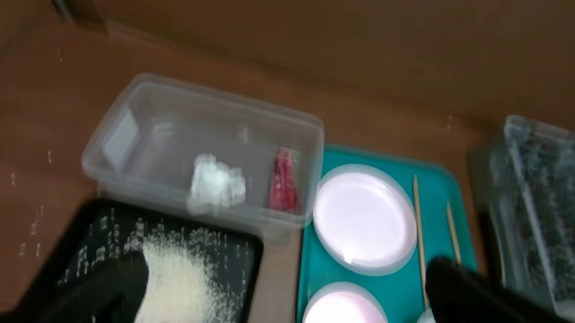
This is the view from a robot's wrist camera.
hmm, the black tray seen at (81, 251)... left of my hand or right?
Left.
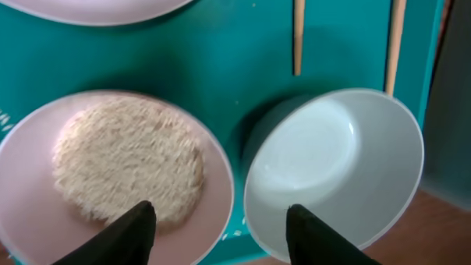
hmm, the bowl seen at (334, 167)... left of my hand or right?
Right.
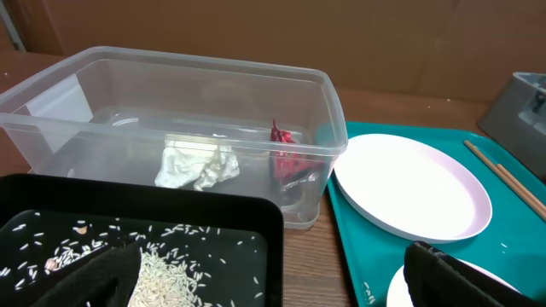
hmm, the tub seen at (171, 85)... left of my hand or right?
Left.
